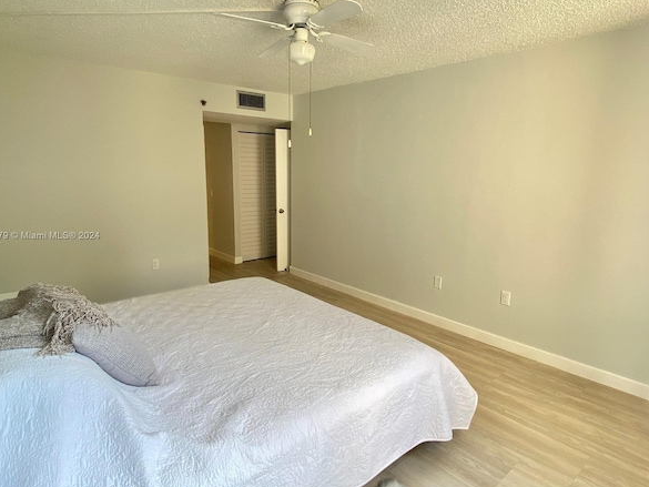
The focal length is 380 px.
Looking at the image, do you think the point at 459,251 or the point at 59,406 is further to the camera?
the point at 459,251

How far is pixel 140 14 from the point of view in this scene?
2.29 m

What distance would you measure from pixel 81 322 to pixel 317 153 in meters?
3.75

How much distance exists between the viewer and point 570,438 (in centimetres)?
222

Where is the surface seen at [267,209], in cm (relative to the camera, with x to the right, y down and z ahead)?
(-94, -57, 619)

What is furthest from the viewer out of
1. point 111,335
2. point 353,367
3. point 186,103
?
point 186,103

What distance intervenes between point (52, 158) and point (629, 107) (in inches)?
179

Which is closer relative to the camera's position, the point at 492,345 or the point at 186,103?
the point at 492,345

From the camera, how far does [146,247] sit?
13.3 ft

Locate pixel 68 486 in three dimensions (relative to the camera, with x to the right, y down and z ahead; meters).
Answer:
(-0.73, 0.69, 1.07)

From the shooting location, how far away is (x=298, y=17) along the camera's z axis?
6.99ft

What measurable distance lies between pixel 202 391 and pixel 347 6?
185 centimetres

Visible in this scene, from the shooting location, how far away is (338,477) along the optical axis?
1.56 meters

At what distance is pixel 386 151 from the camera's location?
4.01m

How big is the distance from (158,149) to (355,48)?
8.34 ft

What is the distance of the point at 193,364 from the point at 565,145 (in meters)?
2.90

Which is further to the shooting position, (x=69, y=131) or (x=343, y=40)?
(x=69, y=131)

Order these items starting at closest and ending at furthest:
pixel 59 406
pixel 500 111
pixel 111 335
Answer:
1. pixel 59 406
2. pixel 111 335
3. pixel 500 111

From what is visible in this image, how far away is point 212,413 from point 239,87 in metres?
3.94

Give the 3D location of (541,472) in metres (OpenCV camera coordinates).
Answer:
(1.09, 1.15, 1.96)

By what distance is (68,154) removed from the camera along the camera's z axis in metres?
3.43

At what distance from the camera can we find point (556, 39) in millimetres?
2717

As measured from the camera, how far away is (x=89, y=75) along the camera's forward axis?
11.3ft
